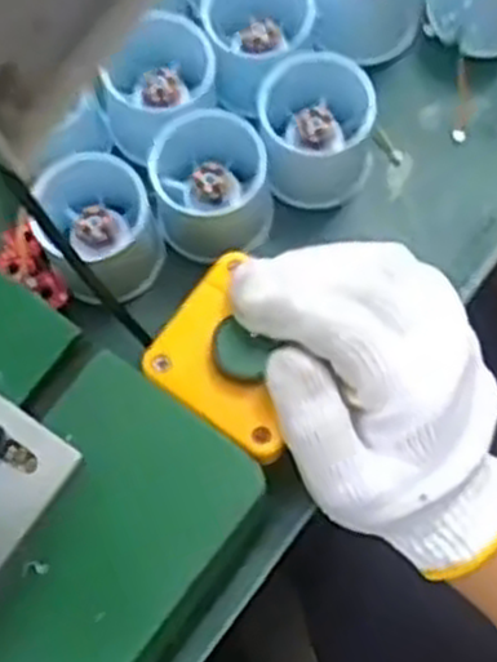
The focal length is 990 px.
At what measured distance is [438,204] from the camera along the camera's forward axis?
0.48 metres

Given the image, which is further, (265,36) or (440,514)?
(265,36)

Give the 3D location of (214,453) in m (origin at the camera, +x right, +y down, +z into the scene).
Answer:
(-0.013, 0.048, 0.384)

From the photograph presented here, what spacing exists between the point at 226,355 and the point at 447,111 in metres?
0.19

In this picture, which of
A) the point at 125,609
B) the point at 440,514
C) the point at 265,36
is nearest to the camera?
the point at 125,609

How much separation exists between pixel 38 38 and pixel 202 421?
0.25m

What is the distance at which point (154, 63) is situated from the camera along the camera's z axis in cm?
48.4

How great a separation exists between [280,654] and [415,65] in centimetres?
41.7

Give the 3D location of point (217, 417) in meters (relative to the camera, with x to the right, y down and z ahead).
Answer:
(-0.012, 0.035, 0.392)

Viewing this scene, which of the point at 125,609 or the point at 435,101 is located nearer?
the point at 125,609

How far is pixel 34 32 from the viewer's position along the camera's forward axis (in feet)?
0.49

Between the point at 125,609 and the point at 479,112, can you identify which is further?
the point at 479,112

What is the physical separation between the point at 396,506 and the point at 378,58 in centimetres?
23.3

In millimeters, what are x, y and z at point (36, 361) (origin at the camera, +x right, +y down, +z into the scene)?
(-85, 13, 395)

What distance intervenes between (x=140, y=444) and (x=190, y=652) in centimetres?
10.5

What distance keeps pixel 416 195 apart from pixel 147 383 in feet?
0.58

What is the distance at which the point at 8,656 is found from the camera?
1.201 ft

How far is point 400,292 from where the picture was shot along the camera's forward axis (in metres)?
0.40

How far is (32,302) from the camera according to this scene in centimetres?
40.7

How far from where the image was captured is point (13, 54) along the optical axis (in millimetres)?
147

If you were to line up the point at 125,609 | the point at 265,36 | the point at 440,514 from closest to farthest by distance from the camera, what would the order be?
the point at 125,609 < the point at 440,514 < the point at 265,36

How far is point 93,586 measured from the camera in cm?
37.0

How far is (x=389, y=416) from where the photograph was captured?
0.38 meters
